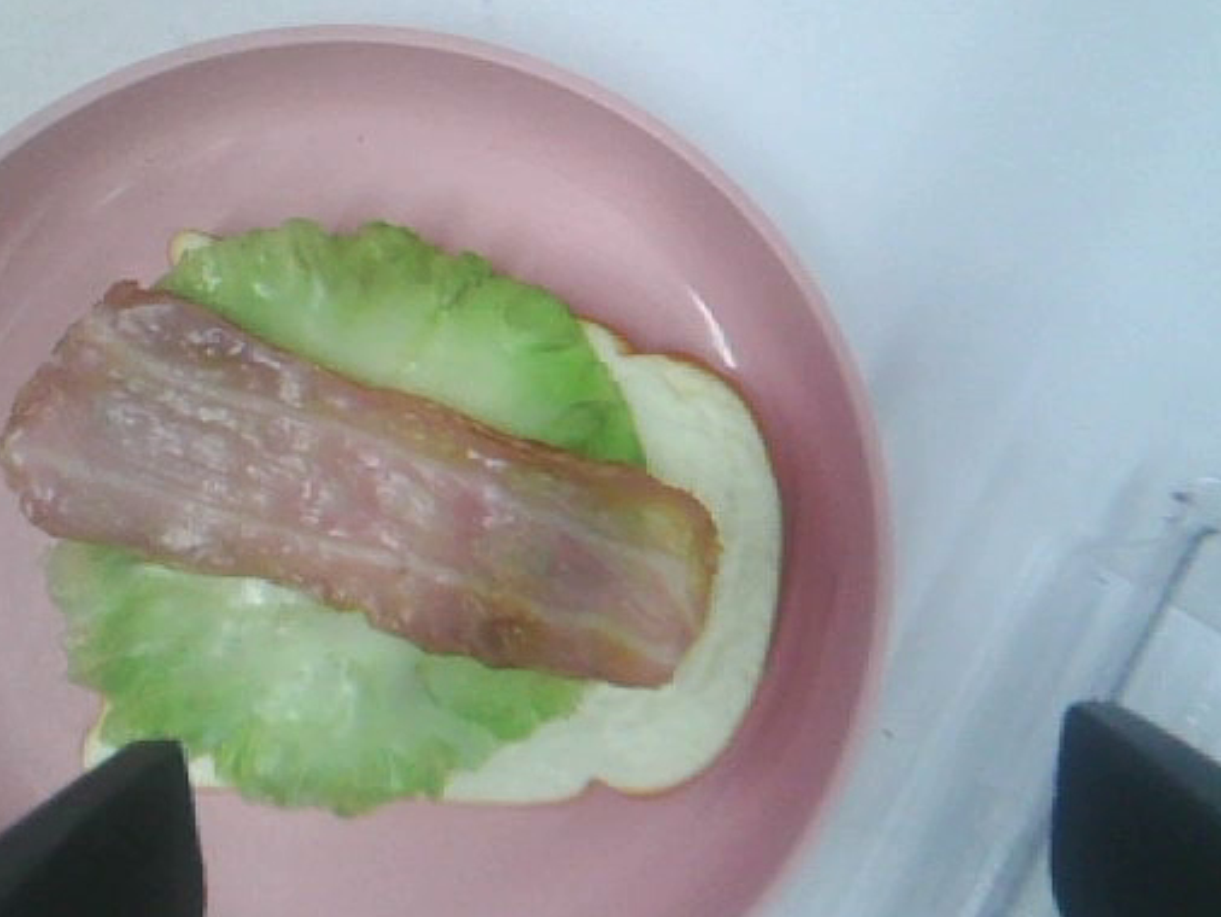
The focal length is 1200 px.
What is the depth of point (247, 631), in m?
0.230
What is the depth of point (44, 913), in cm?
9.0
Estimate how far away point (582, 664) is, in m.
0.238
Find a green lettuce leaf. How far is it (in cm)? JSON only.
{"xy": [310, 705], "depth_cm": 23.3}
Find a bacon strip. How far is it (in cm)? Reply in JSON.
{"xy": [177, 440], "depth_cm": 22.8}
